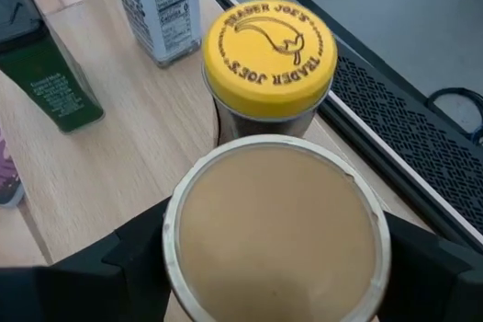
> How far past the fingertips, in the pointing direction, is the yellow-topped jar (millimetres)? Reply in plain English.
About 12 mm.
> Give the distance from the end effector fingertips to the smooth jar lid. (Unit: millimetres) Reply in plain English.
Distance is 32 mm.
